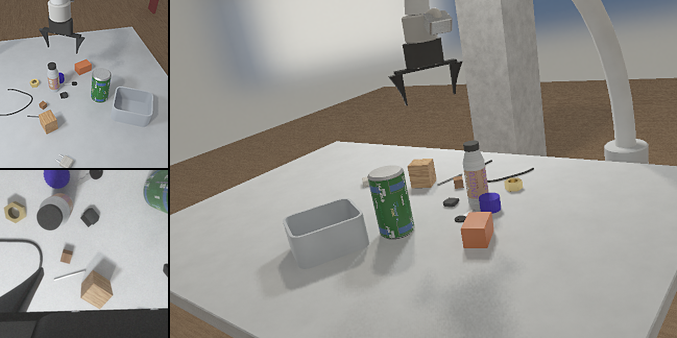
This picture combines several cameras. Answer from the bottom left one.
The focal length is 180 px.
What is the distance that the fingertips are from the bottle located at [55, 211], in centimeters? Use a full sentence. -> The bottle located at [55, 211] is located 11.1 centimeters from the end effector's fingertips.
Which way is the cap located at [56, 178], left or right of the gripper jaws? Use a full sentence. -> From the hand's current position, the cap located at [56, 178] is to the left.
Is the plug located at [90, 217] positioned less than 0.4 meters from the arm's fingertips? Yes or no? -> yes
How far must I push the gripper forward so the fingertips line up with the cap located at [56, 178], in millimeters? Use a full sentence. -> Moving straight along its axis, the tool tip reaches the level of the cap located at [56, 178] after 190 millimeters.
